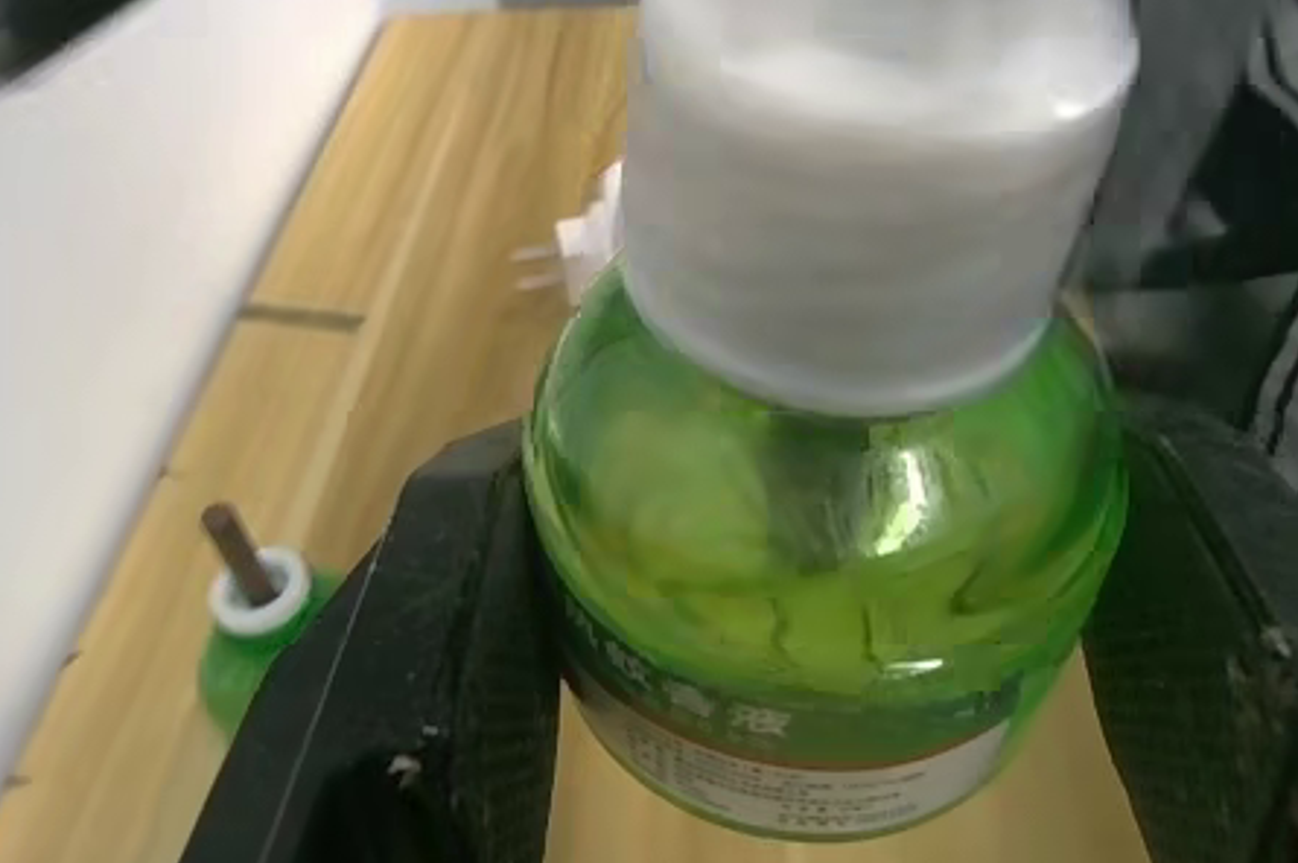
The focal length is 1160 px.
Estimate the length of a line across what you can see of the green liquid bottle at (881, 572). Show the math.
Actual size ≈ 3.6 cm
Opposite edges: (538, 532), (1094, 598)
Size in the image = √((1094 − 538)² + (598 − 532)²) = 560 px
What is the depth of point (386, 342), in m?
0.40
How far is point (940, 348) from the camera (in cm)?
6.1
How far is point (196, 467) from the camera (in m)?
0.37
